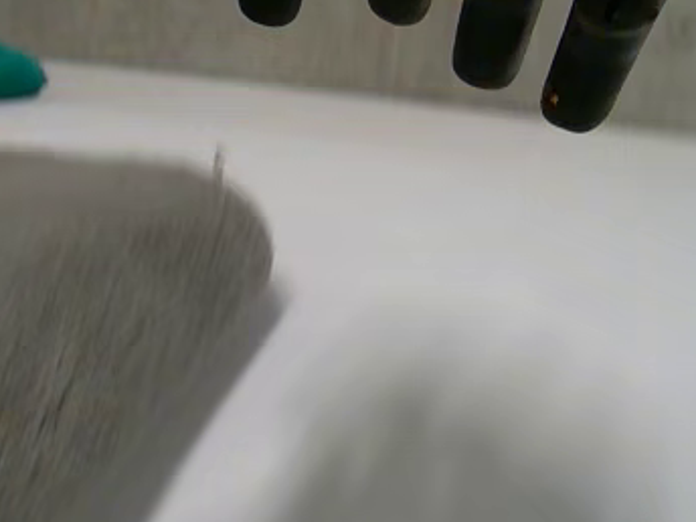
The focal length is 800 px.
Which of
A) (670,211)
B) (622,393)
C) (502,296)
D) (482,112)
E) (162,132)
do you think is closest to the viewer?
(622,393)

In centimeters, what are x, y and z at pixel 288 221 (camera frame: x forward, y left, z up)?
(39.7, 3.0, 1.9)

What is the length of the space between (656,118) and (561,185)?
0.19 meters

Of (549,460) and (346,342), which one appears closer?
(549,460)

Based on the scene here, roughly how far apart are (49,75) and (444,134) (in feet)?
1.25

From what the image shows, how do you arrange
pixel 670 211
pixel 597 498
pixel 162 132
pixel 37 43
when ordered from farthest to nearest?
pixel 37 43
pixel 162 132
pixel 670 211
pixel 597 498

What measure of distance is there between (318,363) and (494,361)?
0.204 feet

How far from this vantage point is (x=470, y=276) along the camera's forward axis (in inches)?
13.90

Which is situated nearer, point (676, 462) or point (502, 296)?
point (676, 462)

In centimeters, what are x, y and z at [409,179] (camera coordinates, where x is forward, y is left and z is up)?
(47.9, -3.5, 4.7)

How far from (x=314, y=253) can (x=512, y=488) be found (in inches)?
6.53

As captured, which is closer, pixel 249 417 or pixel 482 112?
pixel 249 417

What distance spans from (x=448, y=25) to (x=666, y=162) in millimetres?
207

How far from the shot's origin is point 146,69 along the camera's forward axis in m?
0.78

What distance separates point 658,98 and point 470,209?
0.27 m

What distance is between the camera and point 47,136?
1.682ft

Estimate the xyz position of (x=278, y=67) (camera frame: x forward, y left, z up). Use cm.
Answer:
(72.7, 6.4, 17.3)

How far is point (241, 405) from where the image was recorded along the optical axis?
247 mm

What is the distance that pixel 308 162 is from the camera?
497mm

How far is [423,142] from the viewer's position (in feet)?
1.84

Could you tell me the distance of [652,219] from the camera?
442 mm

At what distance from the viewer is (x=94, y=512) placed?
0.20 meters

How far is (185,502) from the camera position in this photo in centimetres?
20.3
